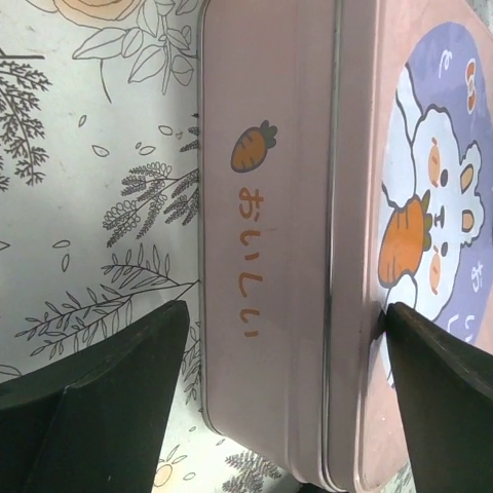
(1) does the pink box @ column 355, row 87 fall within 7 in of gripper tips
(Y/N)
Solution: Y
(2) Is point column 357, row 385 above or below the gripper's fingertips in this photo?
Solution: below
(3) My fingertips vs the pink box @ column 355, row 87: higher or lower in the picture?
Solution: lower
